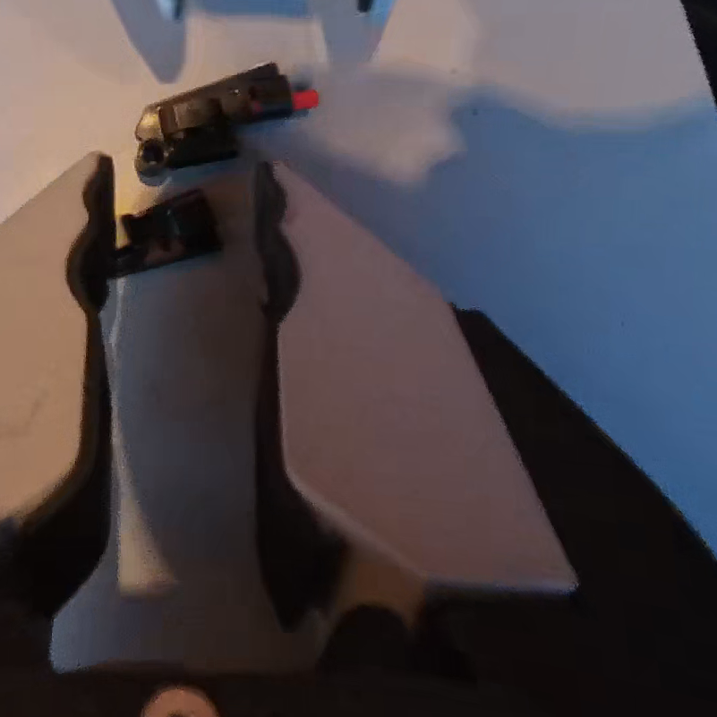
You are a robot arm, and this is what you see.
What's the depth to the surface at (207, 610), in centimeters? ~15.6cm
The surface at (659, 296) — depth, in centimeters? ~20.1cm
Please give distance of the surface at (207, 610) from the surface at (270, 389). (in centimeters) ~8.8cm
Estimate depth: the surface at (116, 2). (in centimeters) ~16.2cm
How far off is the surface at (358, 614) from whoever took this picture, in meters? ~0.066m
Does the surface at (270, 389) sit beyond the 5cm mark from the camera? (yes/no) yes
